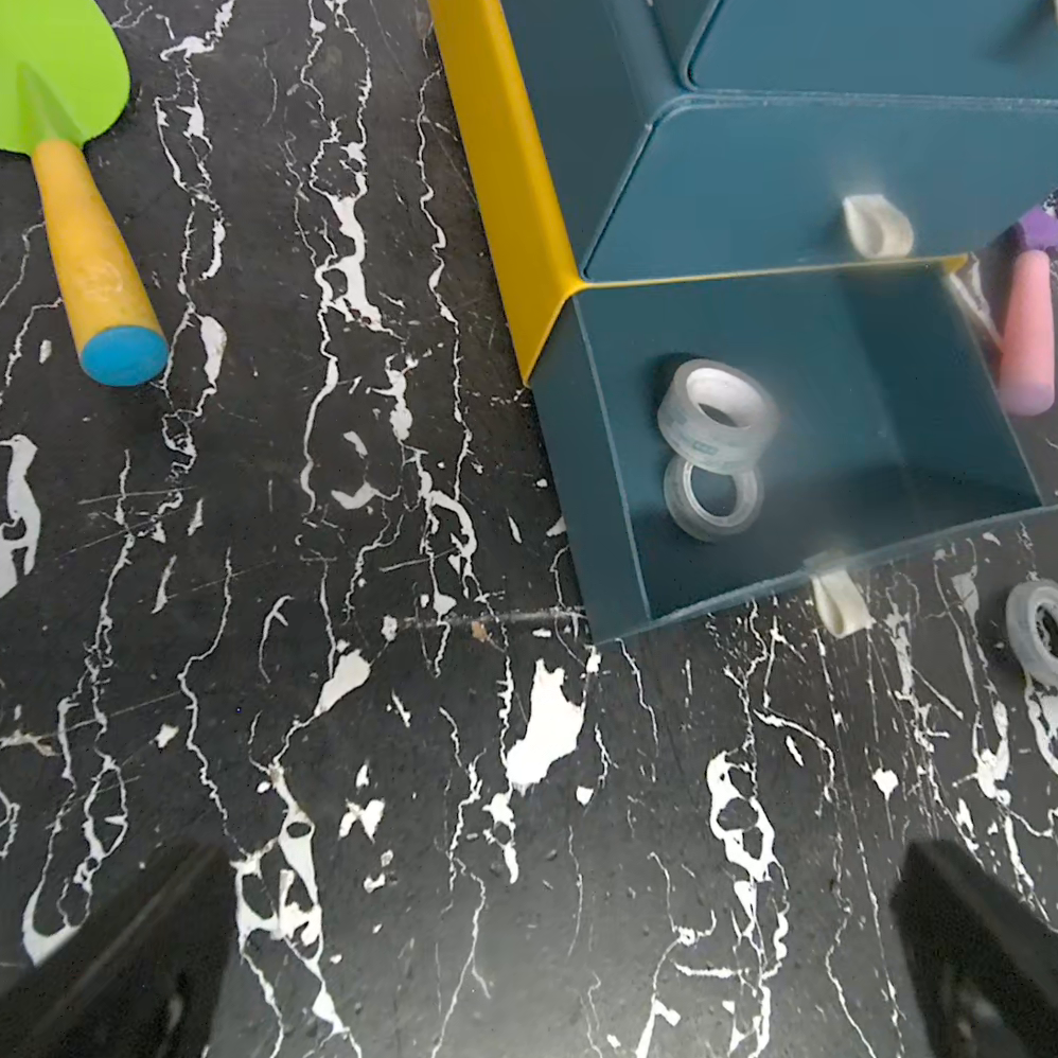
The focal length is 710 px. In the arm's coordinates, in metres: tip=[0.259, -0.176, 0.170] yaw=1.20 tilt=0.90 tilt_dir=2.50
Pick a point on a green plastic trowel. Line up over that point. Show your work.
Green plastic trowel: at (17, 66)
Where the gripper would land: (419, 825)
Gap right in the picture ≈ -0.175 m
Gap up in the picture ≈ 0.257 m
Picture right, in the arm's axes = (cos(yaw), sin(yaw)) = (cos(1.20), sin(1.20)) = (0.362, 0.932)
Picture up, in the arm's axes = (-sin(yaw), cos(yaw)) = (-0.932, 0.362)
Move = gap right × picture right + gap up × picture up = -0.175 × (0.362, 0.932) + 0.257 × (-0.932, 0.362) = (-0.303, -0.070) m
New position = tip + move = (0.259, -0.176) + (-0.303, -0.070) = (-0.044, -0.246) m
Distance to move = √((-0.303)² + (-0.070)²) = 0.311 m
Lined up already (within 0.02 m)? 0.311 ≥ 0.02, so no
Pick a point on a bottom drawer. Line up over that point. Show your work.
Bottom drawer: at (894, 463)
Where the gripper would land: (419, 825)
Gap right in the picture ≈ 0.216 m
Gap up in the picture ≈ 0.146 m
Picture right, in the arm's axes = (cos(yaw), sin(yaw)) = (cos(1.20), sin(1.20)) = (0.362, 0.932)
Picture up, in the arm's axes = (-sin(yaw), cos(yaw)) = (-0.932, 0.362)
Move = gap right × picture right + gap up × picture up = 0.216 × (0.362, 0.932) + 0.146 × (-0.932, 0.362) = (-0.058, 0.254) m
New position = tip + move = (0.259, -0.176) + (-0.058, 0.254) = (0.201, 0.078) m
Distance to move = √((-0.058)² + 0.254²) = 0.261 m
Lined up already (within 0.02 m)? 0.261 ≥ 0.02, so no
